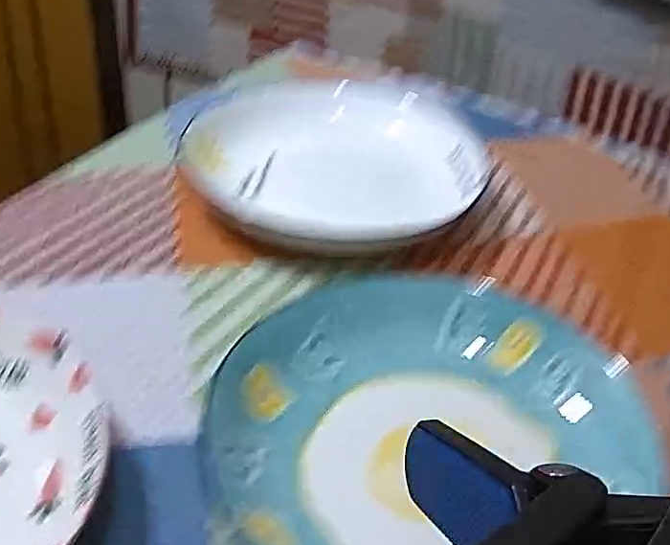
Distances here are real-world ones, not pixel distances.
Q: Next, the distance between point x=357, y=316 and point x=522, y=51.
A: Roughly 108.9 centimeters.
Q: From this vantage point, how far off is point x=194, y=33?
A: Roughly 160.7 centimeters.
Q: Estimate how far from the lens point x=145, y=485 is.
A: Roughly 28.7 centimeters.
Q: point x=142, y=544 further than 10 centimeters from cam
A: Yes.
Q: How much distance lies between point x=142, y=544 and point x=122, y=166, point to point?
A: Roughly 30.4 centimeters.
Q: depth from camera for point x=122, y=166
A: Roughly 49.2 centimeters.
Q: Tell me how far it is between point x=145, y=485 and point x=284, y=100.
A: Roughly 32.6 centimeters.
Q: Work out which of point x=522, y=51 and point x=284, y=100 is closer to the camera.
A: Point x=284, y=100.
